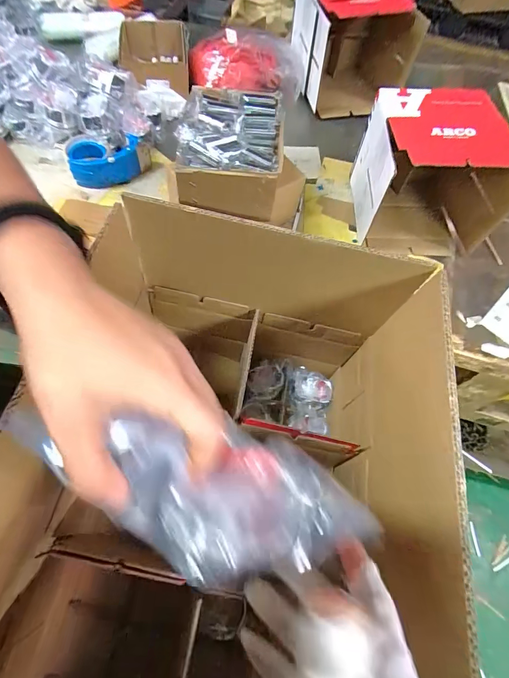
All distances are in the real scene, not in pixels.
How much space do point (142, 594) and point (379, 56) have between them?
48.51 inches

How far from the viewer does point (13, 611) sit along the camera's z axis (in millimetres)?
348

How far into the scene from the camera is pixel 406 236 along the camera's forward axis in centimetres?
67.6

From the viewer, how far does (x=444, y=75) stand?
92.1 cm

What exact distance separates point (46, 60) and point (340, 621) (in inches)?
35.91

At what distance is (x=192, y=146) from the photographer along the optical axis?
1.527ft

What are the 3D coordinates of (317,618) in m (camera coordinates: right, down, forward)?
(0.025, 0.112, 0.145)

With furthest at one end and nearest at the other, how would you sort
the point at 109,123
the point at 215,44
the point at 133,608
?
the point at 215,44 > the point at 109,123 > the point at 133,608

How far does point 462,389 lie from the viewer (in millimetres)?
687

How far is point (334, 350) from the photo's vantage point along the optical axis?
59.5 cm

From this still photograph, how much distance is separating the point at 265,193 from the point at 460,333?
0.391 m

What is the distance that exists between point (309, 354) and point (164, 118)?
617 millimetres

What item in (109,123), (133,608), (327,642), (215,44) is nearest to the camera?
(327,642)

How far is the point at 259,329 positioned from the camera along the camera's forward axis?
0.579m

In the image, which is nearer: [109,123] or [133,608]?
[133,608]

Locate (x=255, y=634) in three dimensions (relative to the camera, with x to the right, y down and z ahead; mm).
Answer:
(0, 181, 218)

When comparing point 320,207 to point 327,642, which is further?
point 320,207

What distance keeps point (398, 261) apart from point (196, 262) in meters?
0.255

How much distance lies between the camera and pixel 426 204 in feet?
2.180

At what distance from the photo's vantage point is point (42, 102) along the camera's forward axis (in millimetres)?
608

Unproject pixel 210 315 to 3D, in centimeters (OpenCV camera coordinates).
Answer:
(-7.5, -3.9, 56.3)

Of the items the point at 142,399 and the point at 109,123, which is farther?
the point at 109,123

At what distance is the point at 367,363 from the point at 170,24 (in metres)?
0.877
